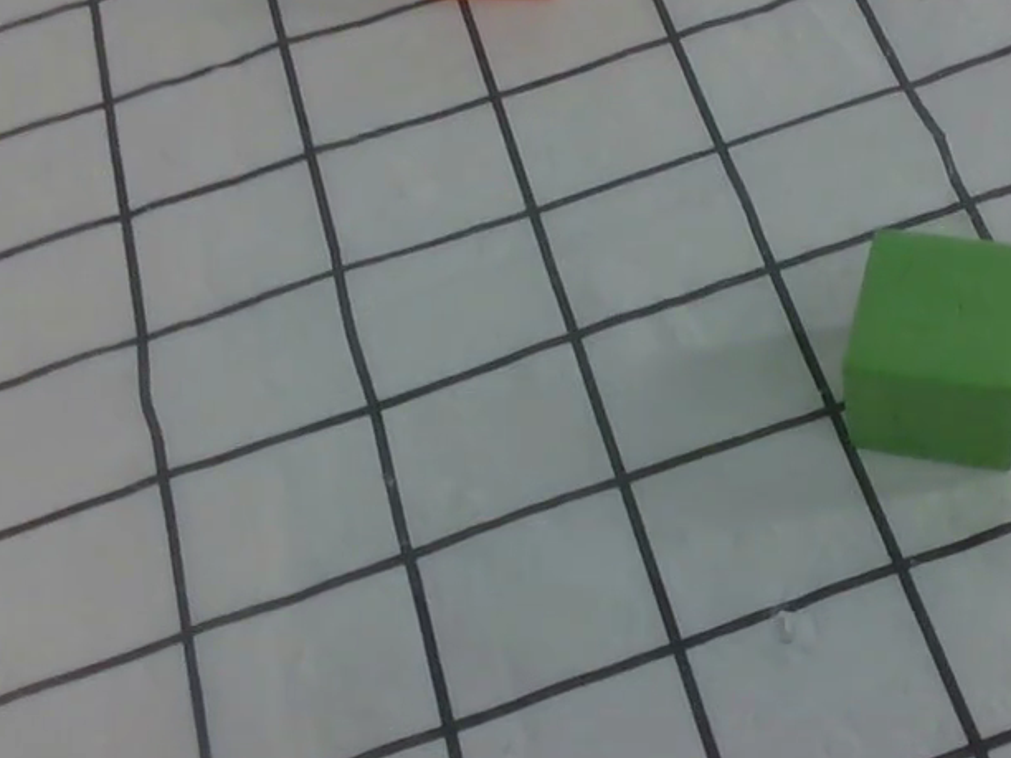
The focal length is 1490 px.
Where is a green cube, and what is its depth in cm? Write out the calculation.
Pixel: (947, 345)
Opposite edges: (924, 459), (958, 237)
Span in the image = sqrt((958 - 924)^2 + (459 - 237)^2) = 225 px
Real span: about 4.6 cm
Distance from the camera = focal length * real span / span in the image = 1490 * 4.6 / 225 = 30.5 cm
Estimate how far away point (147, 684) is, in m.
0.307
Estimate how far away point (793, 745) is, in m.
0.284
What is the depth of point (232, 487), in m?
0.328
